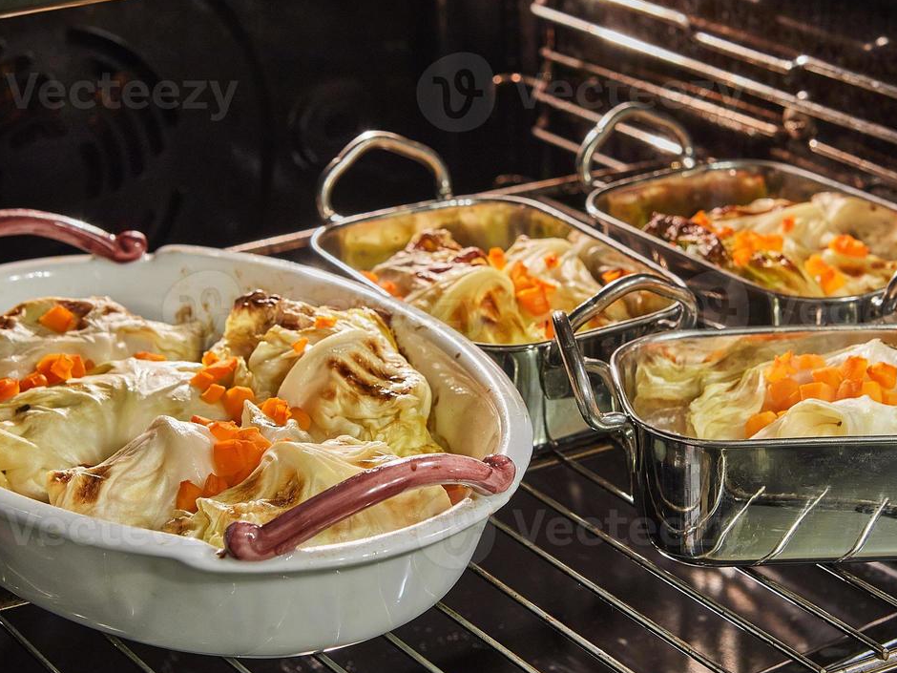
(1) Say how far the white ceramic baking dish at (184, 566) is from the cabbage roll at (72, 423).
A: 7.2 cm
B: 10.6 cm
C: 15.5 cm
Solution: C
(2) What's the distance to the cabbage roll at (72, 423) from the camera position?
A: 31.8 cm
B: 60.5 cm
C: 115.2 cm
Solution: C
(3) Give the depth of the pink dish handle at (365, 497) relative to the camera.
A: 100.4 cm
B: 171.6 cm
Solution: A
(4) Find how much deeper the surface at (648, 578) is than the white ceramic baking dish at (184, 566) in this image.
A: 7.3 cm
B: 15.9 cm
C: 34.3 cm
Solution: C
